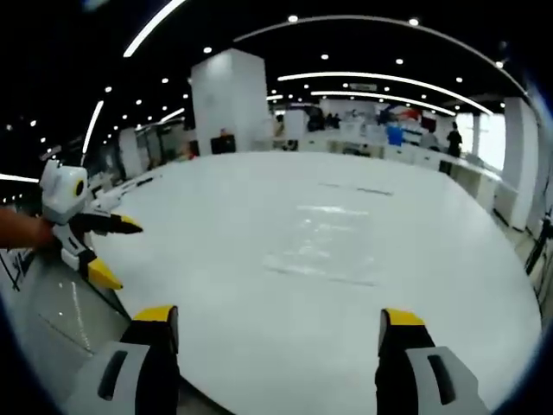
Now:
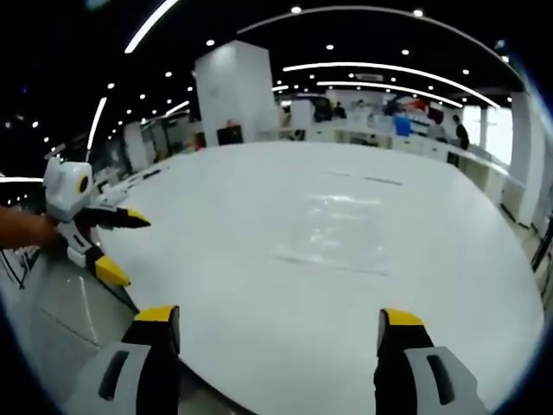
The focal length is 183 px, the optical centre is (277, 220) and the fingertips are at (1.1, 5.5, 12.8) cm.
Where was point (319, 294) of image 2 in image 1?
[310, 303]
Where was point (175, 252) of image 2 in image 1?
[167, 258]
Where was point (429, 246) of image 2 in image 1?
[420, 255]
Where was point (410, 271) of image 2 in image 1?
[402, 280]
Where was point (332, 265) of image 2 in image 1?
[324, 275]
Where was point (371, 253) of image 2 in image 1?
[361, 263]
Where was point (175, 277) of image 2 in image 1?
[167, 283]
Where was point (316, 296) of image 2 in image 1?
[307, 306]
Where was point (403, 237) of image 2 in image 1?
[394, 246]
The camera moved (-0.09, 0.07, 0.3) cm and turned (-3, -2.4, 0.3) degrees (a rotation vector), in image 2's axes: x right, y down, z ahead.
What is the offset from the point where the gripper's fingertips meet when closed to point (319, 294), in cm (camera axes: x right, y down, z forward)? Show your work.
Same point in image 1: (310, 303)
Lens distortion: small
With the camera's turn undone = (310, 303) rotated by (3, 2.4, -0.3) degrees = (318, 292)
Disparity in y = 292 - 294 = -2 px, too small to triangulate
Depth ≈ 20.1 cm
Right of the camera ≈ 4.9 cm
Down from the camera ≈ 8.8 cm
From the fingertips = (right, down, depth) - fingertips = (4.9, 8.8, 20.1) - (1.1, 5.5, 12.8) = (3.8, 3.3, 7.3) cm
Between the fingers? no
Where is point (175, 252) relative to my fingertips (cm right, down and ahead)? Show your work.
Same point in image 1: (167, 258)
Lens distortion: too large to triangulate
Depth ≈ 29.1 cm
Right of the camera ≈ -18.4 cm
Down from the camera ≈ 5.7 cm
From the fingertips = (right, down, depth) - fingertips = (-18.4, 5.7, 29.1) - (1.1, 5.5, 12.8) = (-19.5, 0.2, 16.3) cm
Between the fingers? no
